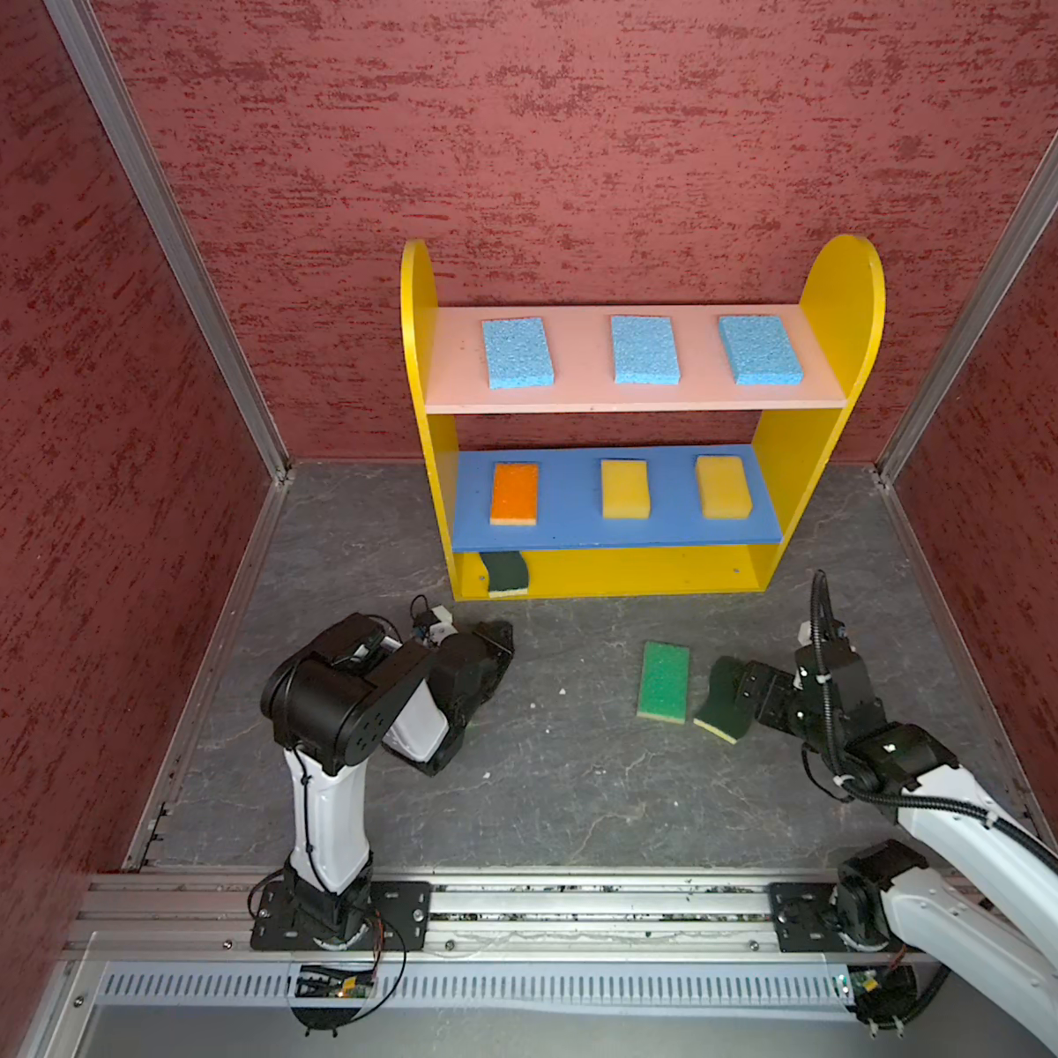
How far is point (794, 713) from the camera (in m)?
0.72
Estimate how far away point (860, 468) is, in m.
1.24
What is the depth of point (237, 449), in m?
1.14
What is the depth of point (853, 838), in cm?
82.4
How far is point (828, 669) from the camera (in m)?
0.64
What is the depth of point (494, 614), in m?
1.03
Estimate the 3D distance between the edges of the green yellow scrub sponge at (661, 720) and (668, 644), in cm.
11.6
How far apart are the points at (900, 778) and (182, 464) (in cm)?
101.6
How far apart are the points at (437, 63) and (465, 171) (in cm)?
12.1
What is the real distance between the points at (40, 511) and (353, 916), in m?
0.55
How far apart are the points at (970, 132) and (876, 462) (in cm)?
60.0
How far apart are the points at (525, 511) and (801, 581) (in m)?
0.49
